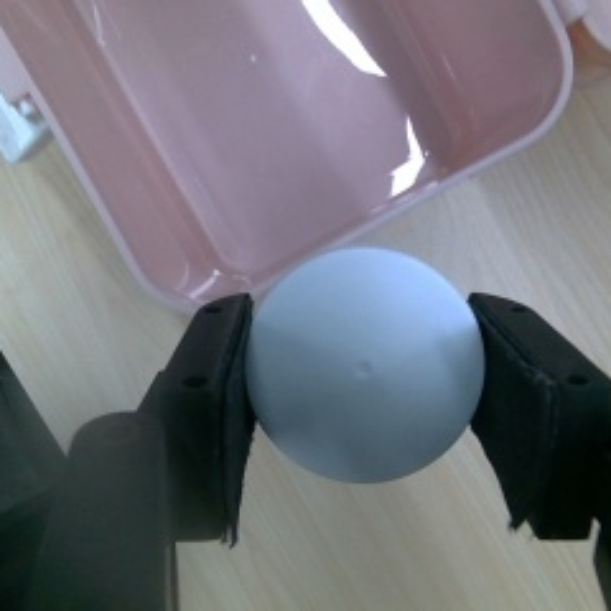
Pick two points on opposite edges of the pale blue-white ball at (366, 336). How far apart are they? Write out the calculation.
Actual size ≈ 3.9 cm
Opposite edges: (366, 248), (366, 482)
Apparent size = 482 - 248 = 234 px
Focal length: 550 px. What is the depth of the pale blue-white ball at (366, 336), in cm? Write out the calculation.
Depth = focal length × actual size / apparent size = 550 × 3.9 / 234 = 9.2 cm
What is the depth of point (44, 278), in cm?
31.1
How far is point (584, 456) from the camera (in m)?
0.074
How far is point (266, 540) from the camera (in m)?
0.327
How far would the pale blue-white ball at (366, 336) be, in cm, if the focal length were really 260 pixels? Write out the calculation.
Depth = focal length × actual size / apparent size = 260 × 3.9 / 234 = 4.3 cm
